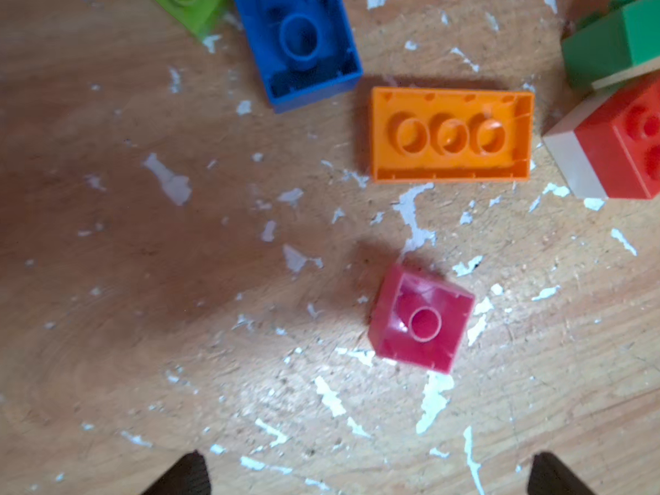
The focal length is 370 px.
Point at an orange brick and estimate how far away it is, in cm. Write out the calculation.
Location: (443, 135)
Opposite edges: (371, 134), (531, 138)
Size in pixels = √((531 − 371)² + (138 − 134)²) = 160 px
True size ≈ 6.4 cm
Distance from the camera = focal length × true size / size in pixels = 370 × 6.4 / 160 = 14.8 cm
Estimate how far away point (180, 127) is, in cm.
13.5
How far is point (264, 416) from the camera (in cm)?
15.9
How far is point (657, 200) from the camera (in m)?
0.177
